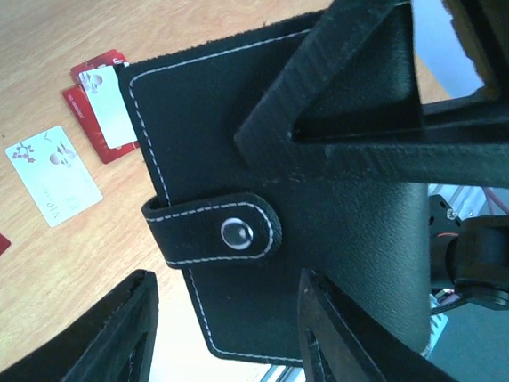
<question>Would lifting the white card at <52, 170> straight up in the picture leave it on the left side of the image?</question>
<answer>yes</answer>
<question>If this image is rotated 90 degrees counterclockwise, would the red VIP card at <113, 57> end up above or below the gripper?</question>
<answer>below</answer>
